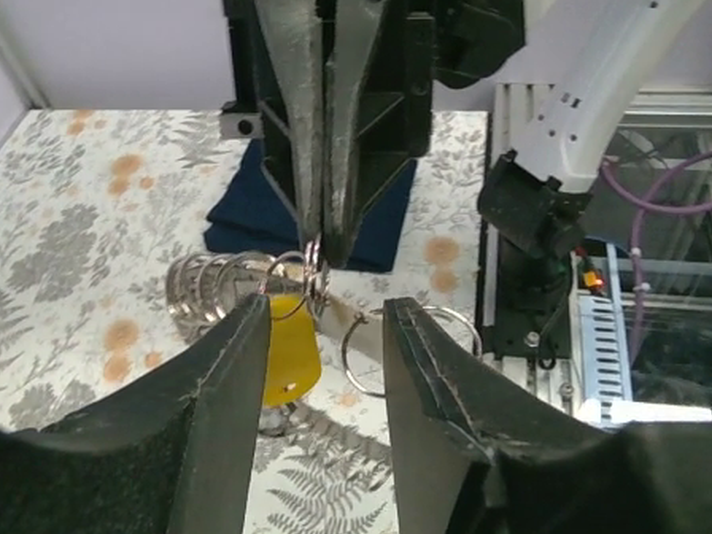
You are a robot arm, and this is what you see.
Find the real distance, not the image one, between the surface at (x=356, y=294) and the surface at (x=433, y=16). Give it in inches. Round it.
~18in

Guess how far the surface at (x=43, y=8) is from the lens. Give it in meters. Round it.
Around 0.84m.

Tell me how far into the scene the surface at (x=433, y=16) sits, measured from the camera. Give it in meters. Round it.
Around 0.21m.

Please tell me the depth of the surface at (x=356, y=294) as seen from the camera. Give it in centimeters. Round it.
Approximately 65cm.

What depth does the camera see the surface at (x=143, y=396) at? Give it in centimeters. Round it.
It's roughly 8cm from the lens.

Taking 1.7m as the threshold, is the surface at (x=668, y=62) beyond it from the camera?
nope

